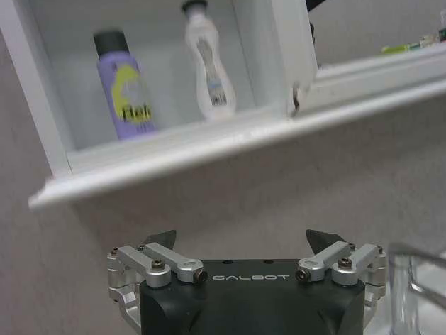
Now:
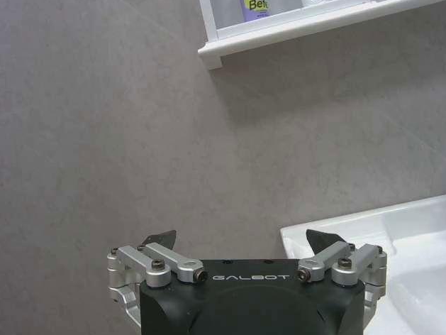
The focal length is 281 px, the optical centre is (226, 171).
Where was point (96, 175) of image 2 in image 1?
out of view
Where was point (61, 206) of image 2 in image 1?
out of view
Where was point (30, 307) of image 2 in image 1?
out of view
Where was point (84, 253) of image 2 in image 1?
out of view
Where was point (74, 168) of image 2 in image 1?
out of view
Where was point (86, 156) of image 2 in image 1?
out of view
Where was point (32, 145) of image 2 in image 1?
out of view
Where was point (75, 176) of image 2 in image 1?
out of view
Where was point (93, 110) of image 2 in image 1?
out of view
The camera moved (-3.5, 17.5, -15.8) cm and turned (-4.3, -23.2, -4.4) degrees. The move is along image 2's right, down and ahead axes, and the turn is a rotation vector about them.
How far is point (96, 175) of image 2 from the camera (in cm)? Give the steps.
Same point in image 1: out of view, so can't triangulate
Depth ≈ 7.0 cm
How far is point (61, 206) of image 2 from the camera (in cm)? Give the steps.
Same point in image 1: out of view, so can't triangulate
Depth ≈ 7.0 cm
